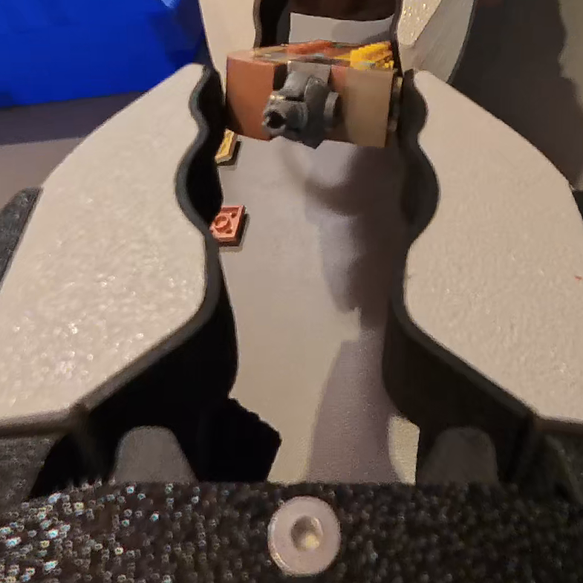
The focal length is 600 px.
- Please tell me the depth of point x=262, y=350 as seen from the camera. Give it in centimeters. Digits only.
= 21.0
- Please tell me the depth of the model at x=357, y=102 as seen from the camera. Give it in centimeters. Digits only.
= 11.7
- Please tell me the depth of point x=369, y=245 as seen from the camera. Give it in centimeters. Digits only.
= 21.8
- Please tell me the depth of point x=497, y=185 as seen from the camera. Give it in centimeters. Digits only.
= 9.0
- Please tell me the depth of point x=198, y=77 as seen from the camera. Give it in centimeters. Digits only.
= 11.1
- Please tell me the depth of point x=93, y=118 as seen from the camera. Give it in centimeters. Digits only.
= 30.7
